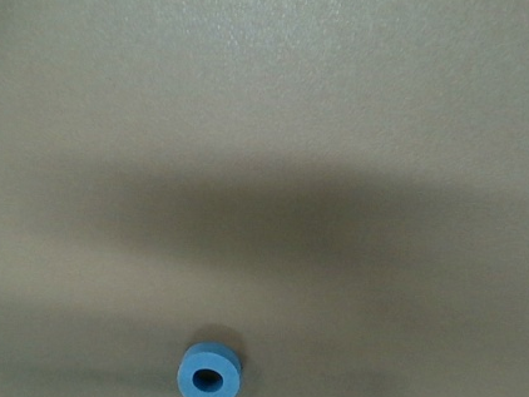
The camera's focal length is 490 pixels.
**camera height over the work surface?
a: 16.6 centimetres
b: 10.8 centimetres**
a

